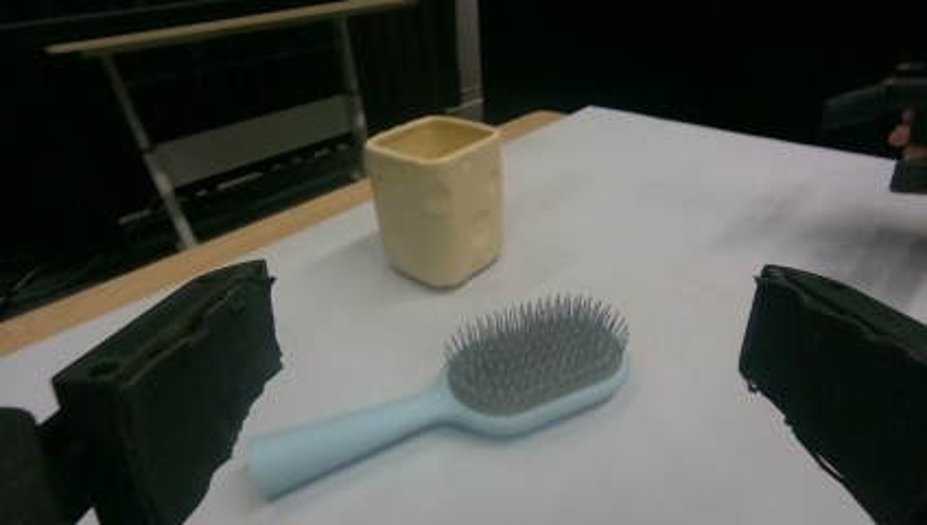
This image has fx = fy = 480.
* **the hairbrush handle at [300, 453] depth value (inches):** 9
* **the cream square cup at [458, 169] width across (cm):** 10
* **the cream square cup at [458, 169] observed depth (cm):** 33
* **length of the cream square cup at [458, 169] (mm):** 142
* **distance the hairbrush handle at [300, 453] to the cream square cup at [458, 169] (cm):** 20
